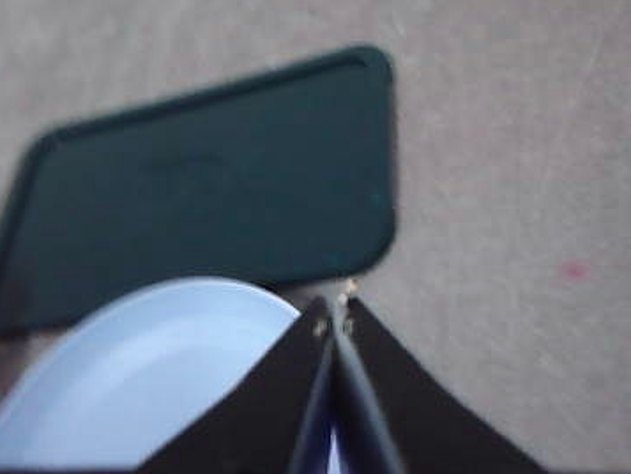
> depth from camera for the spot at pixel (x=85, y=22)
64.2 cm
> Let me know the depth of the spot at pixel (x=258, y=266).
42.9 cm
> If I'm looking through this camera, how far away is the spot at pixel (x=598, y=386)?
33.2 cm
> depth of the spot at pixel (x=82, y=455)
42.0 cm
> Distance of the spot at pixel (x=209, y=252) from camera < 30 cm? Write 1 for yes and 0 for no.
0
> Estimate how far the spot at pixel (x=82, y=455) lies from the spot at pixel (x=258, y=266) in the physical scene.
12.9 cm
